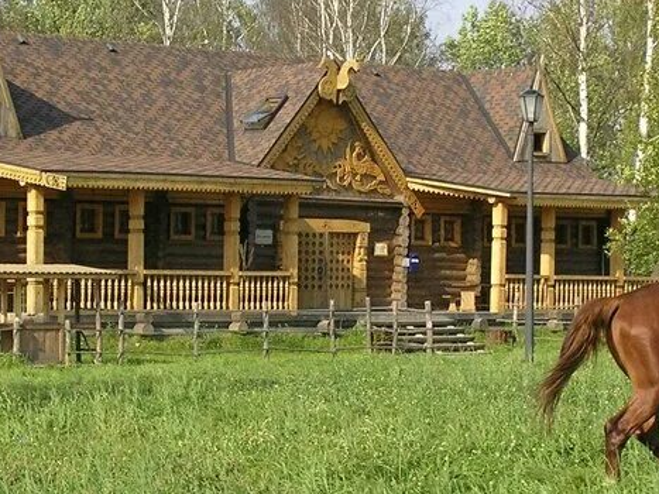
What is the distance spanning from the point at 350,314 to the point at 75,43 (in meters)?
10.3

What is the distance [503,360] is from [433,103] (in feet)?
55.9

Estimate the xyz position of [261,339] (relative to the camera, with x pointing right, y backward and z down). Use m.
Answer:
(-1.36, -31.21, 1.86)

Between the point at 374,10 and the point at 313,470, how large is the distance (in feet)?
165

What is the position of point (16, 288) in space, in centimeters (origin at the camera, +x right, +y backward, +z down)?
(-600, -2992, 80)

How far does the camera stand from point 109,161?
104ft

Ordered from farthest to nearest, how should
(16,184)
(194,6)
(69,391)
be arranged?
1. (194,6)
2. (16,184)
3. (69,391)

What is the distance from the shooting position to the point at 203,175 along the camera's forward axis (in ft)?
103

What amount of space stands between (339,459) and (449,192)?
2609 cm

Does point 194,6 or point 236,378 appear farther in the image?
point 194,6

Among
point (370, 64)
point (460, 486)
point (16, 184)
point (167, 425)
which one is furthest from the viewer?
point (370, 64)

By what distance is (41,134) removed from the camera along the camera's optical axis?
34.0 meters

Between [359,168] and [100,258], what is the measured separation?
662 cm

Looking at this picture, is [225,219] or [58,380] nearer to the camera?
[58,380]

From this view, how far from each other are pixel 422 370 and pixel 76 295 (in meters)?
7.65

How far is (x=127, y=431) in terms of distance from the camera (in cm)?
1411

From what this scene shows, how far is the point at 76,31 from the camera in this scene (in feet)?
202

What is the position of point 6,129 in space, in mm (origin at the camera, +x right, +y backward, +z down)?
(-6912, -33461, -2520)

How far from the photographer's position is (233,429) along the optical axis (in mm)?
14110

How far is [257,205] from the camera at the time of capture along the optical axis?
3564 cm

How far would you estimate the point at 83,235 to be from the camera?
111ft

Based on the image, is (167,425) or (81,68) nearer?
(167,425)

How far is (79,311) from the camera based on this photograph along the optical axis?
2830 centimetres
